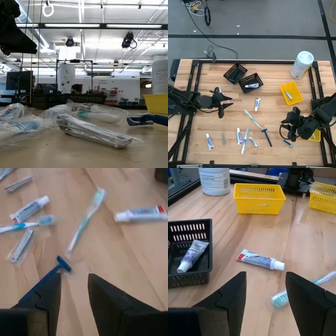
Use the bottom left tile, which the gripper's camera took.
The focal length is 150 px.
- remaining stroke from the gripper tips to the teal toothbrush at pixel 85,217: 24.2 cm.
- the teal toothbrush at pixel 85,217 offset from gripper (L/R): 3.8 cm to the right.
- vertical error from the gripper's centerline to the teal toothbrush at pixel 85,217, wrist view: 1.2 cm up.
